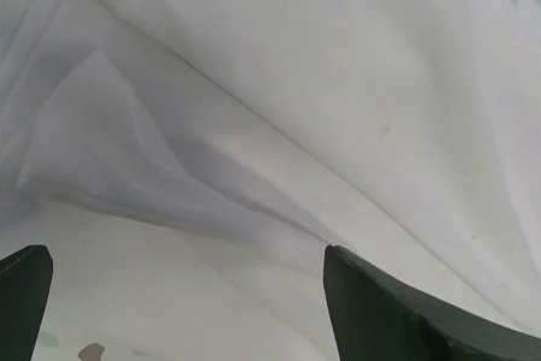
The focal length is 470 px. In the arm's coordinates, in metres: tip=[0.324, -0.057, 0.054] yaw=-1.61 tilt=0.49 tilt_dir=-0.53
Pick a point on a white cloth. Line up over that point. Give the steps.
White cloth: pixel (338, 7)
Going straight down, the gripper lands at: (161, 194)
Error right in the picture ≈ 0.068 m
Error up in the picture ≈ 0.070 m
Picture right, in the arm's axes = (cos(yaw), sin(yaw)) = (cos(-1.61), sin(-1.61)) = (-0.039, -0.999)
Picture up, in the arm's axes = (-sin(yaw), cos(yaw)) = (0.999, -0.039)
Move = error right × picture right + error up × picture up = 0.068 × (-0.039, -0.999) + 0.070 × (0.999, -0.039) = (0.067, -0.071) m
Target = tip + move = (0.324, -0.057) + (0.067, -0.071) = (0.391, -0.128) m
Length of the move = √(0.067² + (-0.071)²) = 0.098 m
Lined up to begin with (within 0.02 m)? 0.098 ≥ 0.02, so no
